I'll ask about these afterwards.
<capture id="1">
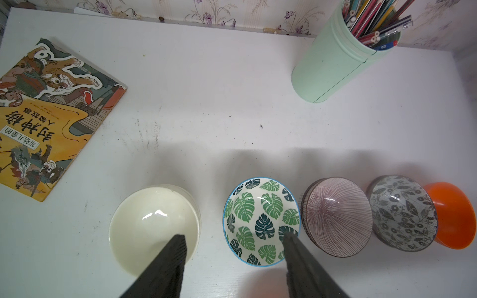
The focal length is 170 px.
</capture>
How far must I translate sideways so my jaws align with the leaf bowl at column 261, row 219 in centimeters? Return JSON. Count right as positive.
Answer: {"right_cm": 4.5}
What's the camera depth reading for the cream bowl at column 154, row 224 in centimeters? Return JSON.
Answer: {"estimate_cm": 25.9}
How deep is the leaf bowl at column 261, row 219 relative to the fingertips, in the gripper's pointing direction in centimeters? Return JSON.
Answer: {"estimate_cm": 14.9}
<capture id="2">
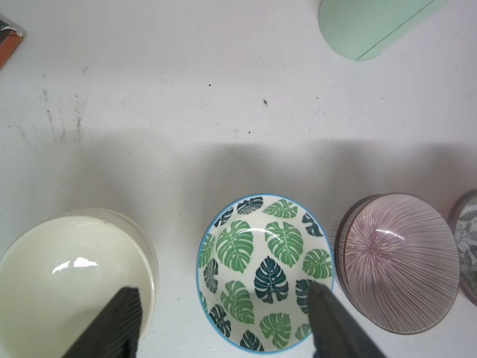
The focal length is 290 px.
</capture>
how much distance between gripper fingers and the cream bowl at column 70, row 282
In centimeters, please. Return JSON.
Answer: {"estimate_cm": 20.9}
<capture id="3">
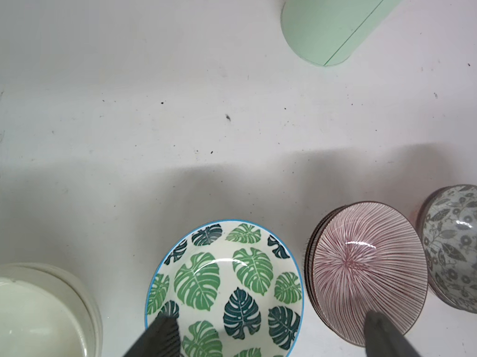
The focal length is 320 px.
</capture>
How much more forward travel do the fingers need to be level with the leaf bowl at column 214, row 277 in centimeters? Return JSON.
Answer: {"estimate_cm": 14.3}
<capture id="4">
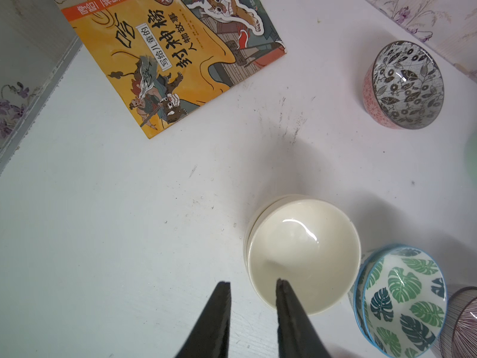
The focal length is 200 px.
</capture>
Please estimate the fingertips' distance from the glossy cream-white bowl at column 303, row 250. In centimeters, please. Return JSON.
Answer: {"estimate_cm": 16.4}
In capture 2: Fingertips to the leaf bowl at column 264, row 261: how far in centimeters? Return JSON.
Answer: {"estimate_cm": 21.0}
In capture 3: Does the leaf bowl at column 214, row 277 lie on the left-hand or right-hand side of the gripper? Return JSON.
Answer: {"estimate": "left"}
